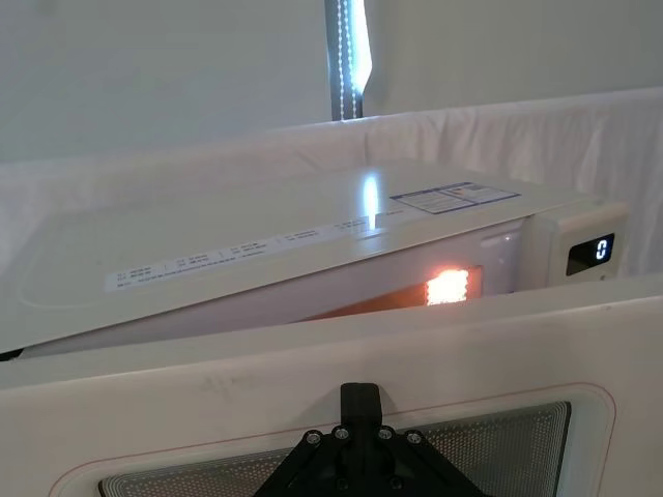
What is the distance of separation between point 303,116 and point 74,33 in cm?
36.4

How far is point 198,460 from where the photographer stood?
0.545 ft

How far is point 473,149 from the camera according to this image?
65.4 centimetres

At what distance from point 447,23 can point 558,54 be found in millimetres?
331

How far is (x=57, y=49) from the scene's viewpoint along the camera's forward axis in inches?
22.58

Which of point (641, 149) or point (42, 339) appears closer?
point (42, 339)

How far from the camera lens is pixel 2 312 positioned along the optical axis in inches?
8.09

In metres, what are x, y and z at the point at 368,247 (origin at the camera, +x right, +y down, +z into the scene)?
(0.021, 0.000, 0.255)

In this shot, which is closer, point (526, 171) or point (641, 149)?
point (526, 171)

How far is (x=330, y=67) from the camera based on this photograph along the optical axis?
0.749 m

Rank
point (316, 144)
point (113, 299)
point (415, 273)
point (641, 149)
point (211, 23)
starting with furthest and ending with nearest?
1. point (641, 149)
2. point (211, 23)
3. point (316, 144)
4. point (415, 273)
5. point (113, 299)

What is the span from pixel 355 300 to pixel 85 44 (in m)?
0.601

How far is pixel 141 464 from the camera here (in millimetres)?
163

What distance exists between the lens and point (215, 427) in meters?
0.164

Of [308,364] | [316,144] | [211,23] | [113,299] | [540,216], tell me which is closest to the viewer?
[308,364]

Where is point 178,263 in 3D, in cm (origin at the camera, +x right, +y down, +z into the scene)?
(-9.7, 1.0, 25.3)

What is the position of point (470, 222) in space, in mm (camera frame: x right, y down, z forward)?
(95, -18, 286)

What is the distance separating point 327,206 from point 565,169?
607 mm

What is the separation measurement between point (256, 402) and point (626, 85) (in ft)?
4.286

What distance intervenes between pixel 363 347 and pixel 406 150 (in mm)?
476

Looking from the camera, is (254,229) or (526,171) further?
(526,171)

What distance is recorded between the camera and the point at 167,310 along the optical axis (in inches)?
7.72

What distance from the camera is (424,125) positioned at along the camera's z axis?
1.977ft
